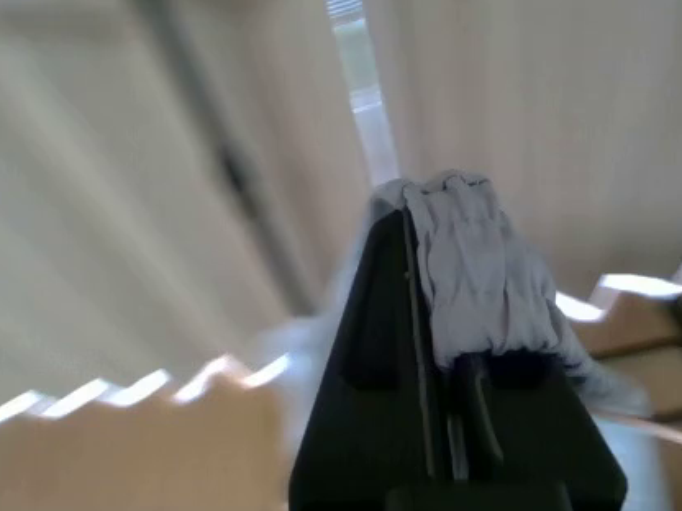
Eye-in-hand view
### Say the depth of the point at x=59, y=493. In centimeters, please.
Roughly 127.7 cm from the viewpoint.

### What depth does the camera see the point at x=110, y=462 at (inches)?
Depth: 50.7 in.

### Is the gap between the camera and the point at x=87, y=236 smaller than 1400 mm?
Yes.

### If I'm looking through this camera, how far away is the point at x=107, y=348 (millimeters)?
Close to 1211 mm.

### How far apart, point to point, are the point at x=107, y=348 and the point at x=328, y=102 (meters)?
Roughly 0.786 m in a straight line.

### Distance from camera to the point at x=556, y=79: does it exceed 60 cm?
Yes.

